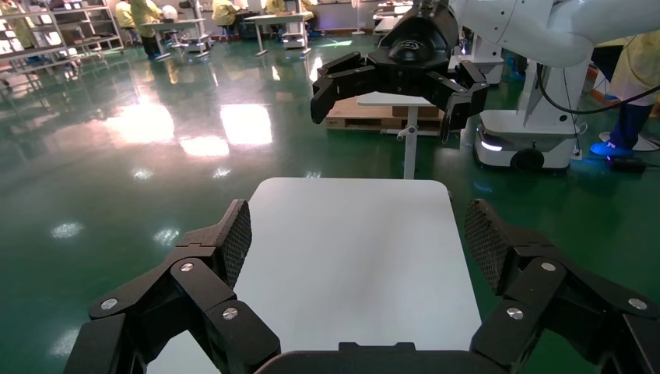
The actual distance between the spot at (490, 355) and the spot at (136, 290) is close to 0.094m.
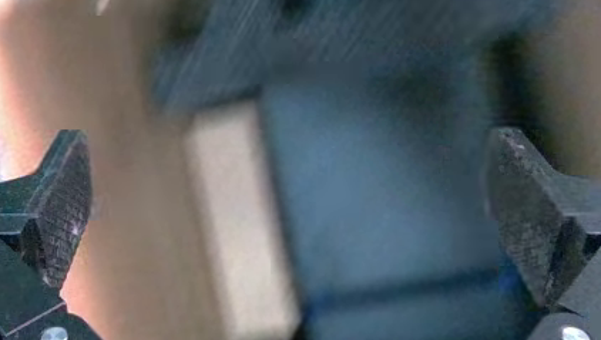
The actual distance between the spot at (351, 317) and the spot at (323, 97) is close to 0.173m.
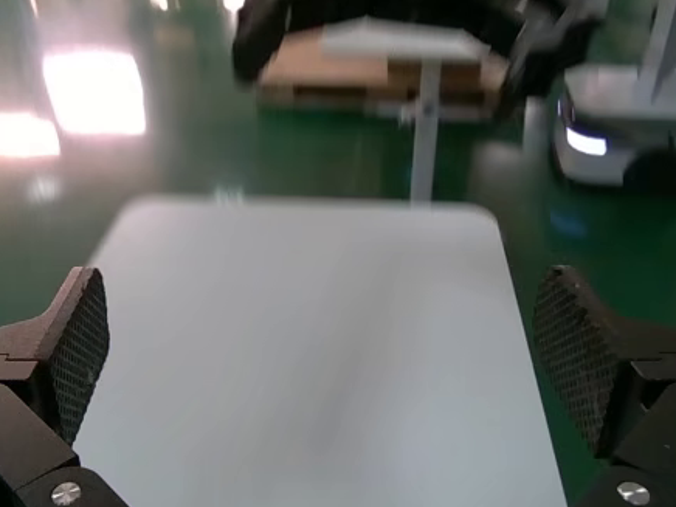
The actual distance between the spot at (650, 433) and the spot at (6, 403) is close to 0.097m.
